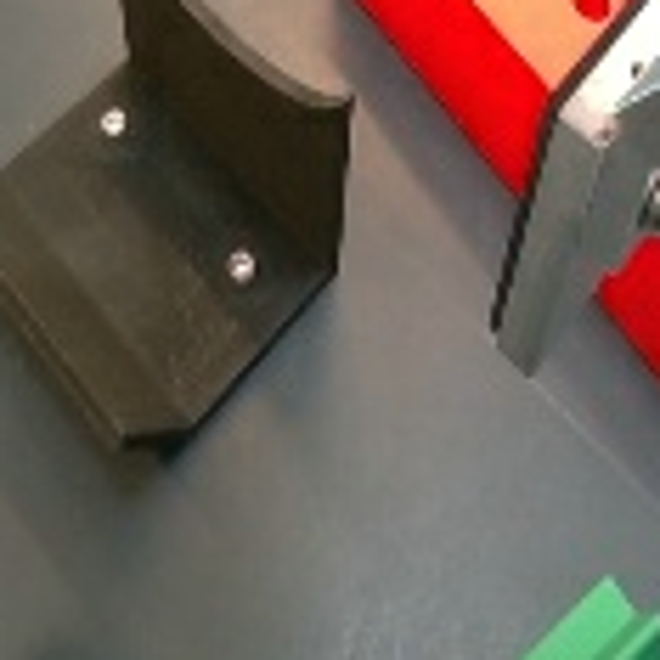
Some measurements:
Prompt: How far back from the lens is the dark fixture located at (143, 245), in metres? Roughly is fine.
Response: 0.33 metres

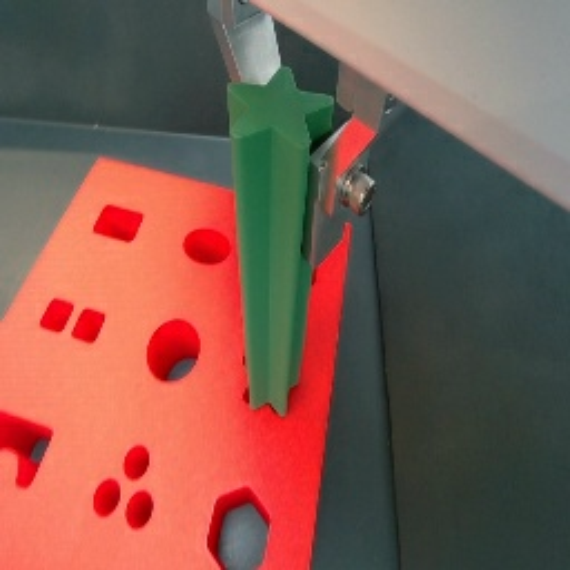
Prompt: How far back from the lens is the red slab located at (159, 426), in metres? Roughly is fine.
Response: 0.21 metres

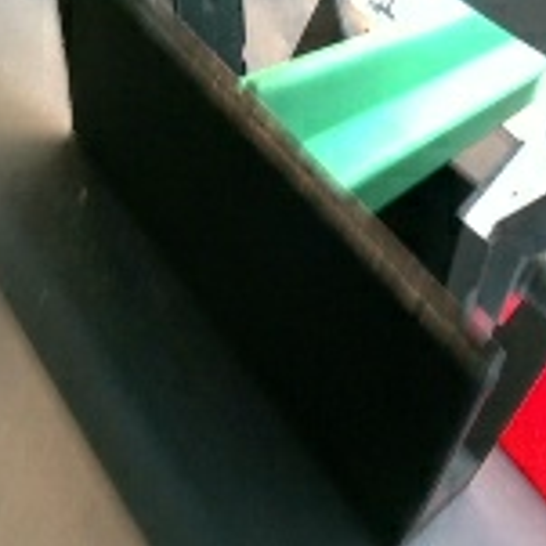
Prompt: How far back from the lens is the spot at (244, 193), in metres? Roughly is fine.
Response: 0.10 metres

